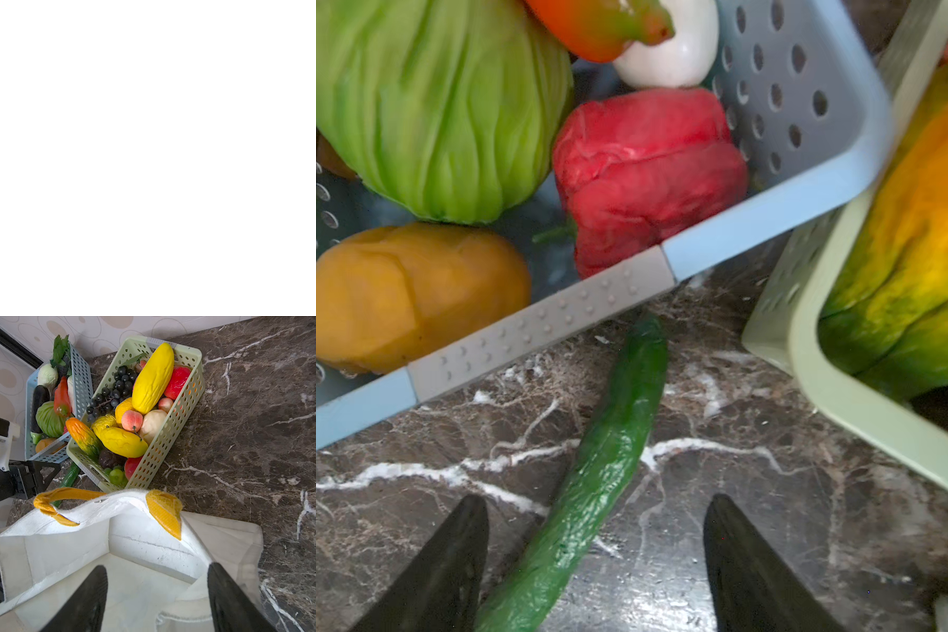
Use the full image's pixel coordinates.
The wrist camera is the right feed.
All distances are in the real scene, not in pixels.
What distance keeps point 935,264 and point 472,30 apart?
0.136 m

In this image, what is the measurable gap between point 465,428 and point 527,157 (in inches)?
5.16

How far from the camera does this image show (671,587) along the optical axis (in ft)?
0.557

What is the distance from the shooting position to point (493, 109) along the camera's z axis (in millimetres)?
109

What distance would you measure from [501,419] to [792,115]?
0.172 meters

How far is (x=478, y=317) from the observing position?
12.9 centimetres

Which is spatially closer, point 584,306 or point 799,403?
point 584,306

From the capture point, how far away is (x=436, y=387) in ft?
0.311

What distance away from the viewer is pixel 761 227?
9.5 centimetres

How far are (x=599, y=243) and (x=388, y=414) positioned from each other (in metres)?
0.082

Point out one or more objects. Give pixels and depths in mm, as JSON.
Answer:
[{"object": "green cucumber", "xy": [602, 460], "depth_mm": 155}, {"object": "blue basket", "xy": [541, 323], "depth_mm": 95}]

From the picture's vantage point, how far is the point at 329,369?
127mm

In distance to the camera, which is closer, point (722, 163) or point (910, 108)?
point (910, 108)

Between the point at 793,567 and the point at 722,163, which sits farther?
the point at 793,567

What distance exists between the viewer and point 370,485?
17.6 cm

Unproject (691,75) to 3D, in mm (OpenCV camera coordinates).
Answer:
(21, -84, 135)

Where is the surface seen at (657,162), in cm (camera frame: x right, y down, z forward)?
(0.8, -5.0, 12.4)

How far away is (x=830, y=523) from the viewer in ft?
0.562
